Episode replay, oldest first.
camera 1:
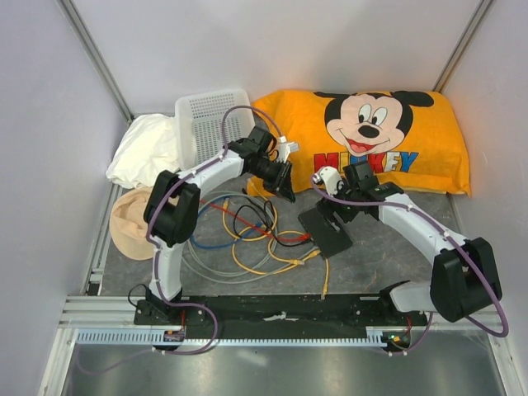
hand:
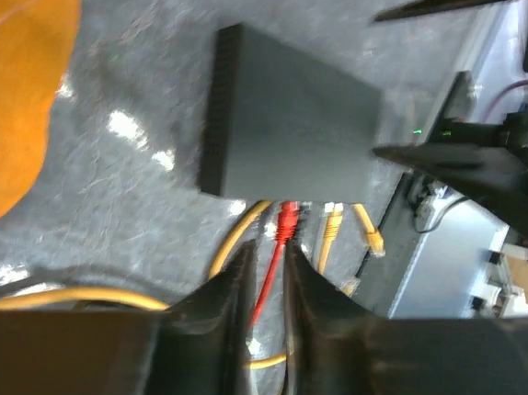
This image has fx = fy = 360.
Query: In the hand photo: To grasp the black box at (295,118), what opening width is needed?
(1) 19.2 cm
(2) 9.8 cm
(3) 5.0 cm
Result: 2
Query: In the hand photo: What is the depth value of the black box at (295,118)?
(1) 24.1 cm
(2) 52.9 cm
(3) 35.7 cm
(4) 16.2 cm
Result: 1
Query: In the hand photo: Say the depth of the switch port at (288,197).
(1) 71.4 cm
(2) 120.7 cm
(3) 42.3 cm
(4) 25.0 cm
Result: 4
